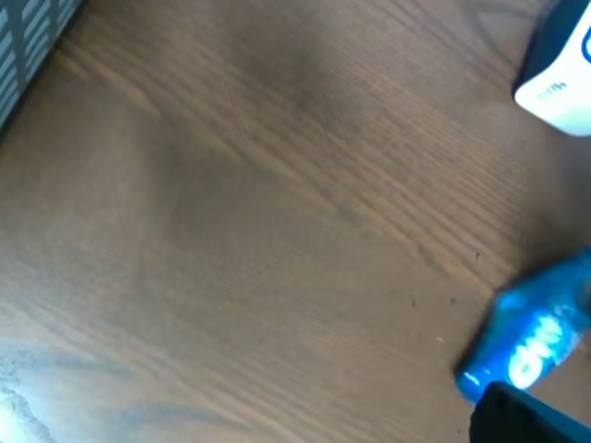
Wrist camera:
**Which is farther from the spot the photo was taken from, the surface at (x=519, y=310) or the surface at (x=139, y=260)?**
The surface at (x=519, y=310) is deeper.

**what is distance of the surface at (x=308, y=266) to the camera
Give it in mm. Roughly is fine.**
I'd say 431 mm.

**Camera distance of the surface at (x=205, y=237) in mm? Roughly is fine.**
The camera is 405 mm from the surface at (x=205, y=237).

